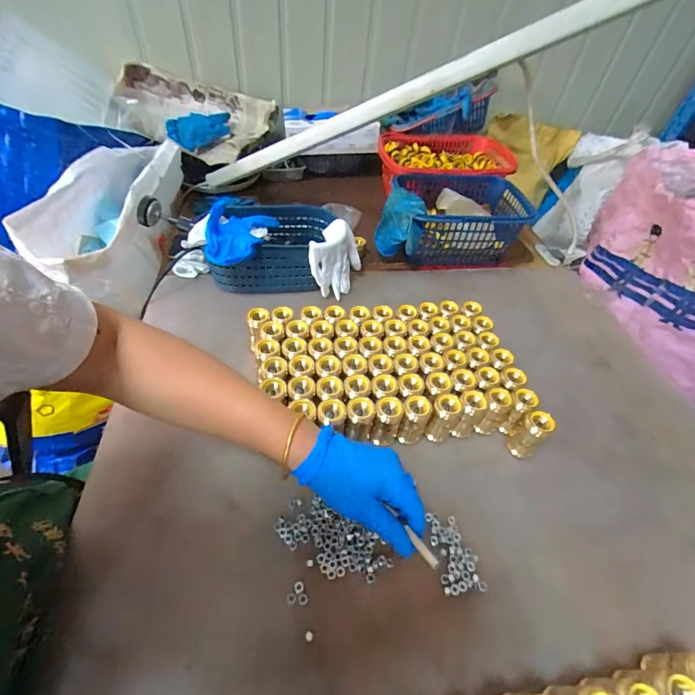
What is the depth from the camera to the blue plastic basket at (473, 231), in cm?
72.2
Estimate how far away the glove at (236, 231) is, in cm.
56.8
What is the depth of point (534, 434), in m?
0.415
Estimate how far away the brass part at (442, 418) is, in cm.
43.2
